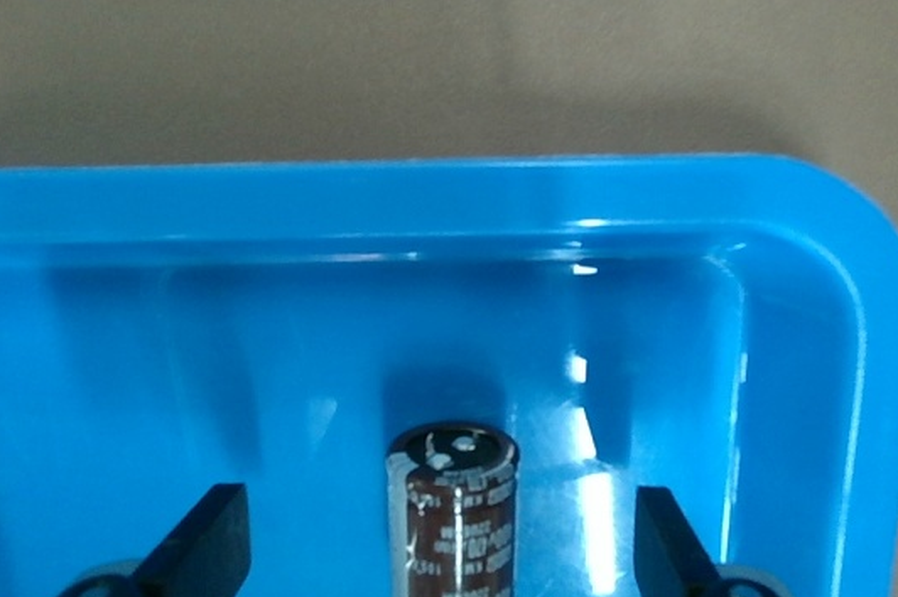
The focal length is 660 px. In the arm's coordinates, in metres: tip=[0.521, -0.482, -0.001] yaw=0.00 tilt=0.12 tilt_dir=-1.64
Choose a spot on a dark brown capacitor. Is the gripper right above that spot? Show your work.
Dark brown capacitor: pixel (454, 538)
Where the gripper would land: (442, 522)
Error right in the picture ~ 0.005 m
Error up in the picture ~ 0.012 m (as if seen from straight overhead; perspective puts the point's pixel below the landing spot)
Picture right, in the arm's axes = (cos(yaw), sin(yaw)) = (cos(0.00), sin(0.00)) = (1.000, 0.000)
Picture up, in the arm's axes = (-sin(yaw), cos(yaw)) = (0.000, 1.000)
Move = error right * picture right + error up * picture up = 0.005 * (1.000, 0.000) + 0.012 * (0.000, 1.000) = (0.005, 0.012) m
New position = tip + move = (0.521, -0.482) + (0.005, 0.012) = (0.526, -0.470) m
Distance to move = sqrt(0.005**2 + 0.012**2) = 0.013 m
Lined up (within 0.02 m)? 0.013 < 0.02, so yes
